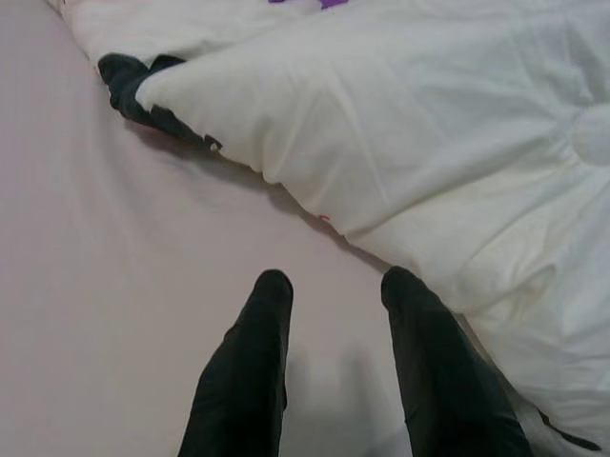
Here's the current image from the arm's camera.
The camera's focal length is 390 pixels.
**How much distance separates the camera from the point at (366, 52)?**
That's 22.5 cm.

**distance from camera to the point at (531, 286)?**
Roughly 21.2 cm.

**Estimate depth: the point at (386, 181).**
Maybe 24.0 cm.

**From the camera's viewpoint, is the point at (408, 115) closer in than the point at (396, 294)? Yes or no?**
no

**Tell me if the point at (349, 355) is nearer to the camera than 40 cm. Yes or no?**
yes

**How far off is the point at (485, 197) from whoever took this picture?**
23.0 cm from the camera.

